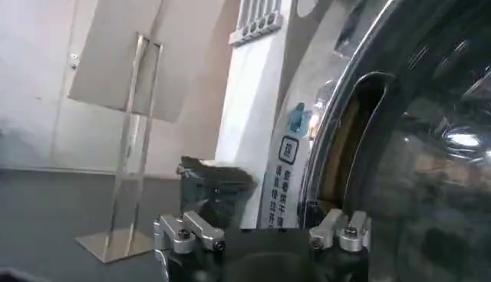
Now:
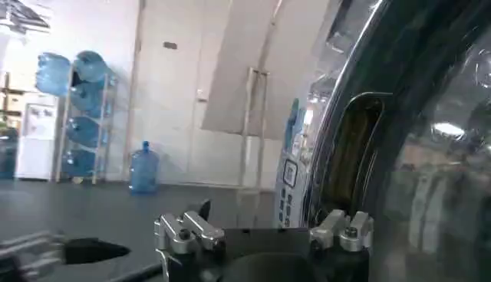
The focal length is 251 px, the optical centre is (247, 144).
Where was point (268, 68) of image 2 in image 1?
[161, 39]
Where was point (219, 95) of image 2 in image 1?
[97, 61]
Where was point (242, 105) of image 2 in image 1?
[127, 77]
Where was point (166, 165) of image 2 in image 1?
[17, 145]
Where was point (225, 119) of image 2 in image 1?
[103, 92]
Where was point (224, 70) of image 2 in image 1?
[105, 31]
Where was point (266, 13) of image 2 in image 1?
out of view
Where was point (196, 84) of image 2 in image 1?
[68, 47]
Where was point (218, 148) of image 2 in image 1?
[96, 128]
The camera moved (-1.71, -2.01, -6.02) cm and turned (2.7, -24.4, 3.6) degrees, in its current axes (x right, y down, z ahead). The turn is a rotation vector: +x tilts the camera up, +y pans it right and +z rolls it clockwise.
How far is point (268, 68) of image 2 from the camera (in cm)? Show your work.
In image 1: (161, 39)
Lens distortion: small
Without the rotation = (161, 39) rotated by (-2.7, 24.4, -3.6) degrees = (266, 60)
Disparity in y = 60 − 68 = -8 px, too small to triangulate
Depth ≈ 142.7 cm
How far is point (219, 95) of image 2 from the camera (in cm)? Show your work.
In image 1: (97, 61)
Lens distortion: small
Without the rotation = (97, 61) rotated by (-2.7, 24.4, -3.6) degrees = (216, 90)
Disparity in y = 90 − 95 = -5 px, too small to triangulate
Depth ≈ 134.0 cm
